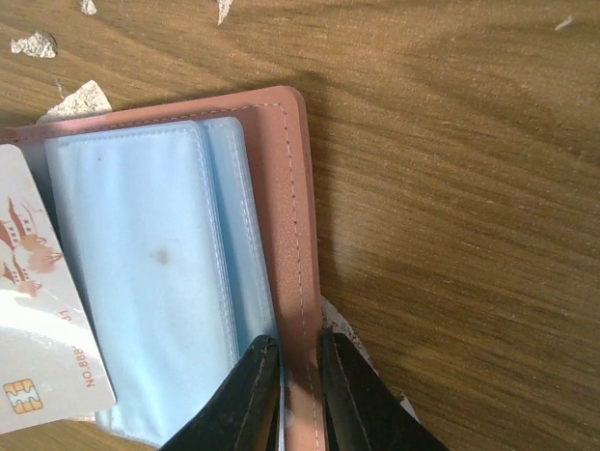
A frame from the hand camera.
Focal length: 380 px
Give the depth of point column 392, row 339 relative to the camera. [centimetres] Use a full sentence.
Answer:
The estimated depth of point column 392, row 339 from the camera is 9.0 centimetres.
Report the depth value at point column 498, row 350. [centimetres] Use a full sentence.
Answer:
From where the picture was taken, point column 498, row 350 is about 8.2 centimetres away.
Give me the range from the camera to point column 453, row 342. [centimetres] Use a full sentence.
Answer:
Looking through the camera, point column 453, row 342 is about 8.5 centimetres away.
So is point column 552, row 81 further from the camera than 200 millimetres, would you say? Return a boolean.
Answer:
false
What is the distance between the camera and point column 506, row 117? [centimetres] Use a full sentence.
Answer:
The z-distance from the camera to point column 506, row 117 is 7.3 centimetres.
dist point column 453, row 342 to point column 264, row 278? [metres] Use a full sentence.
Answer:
The real-world distance between point column 453, row 342 and point column 264, row 278 is approximately 0.046 metres.
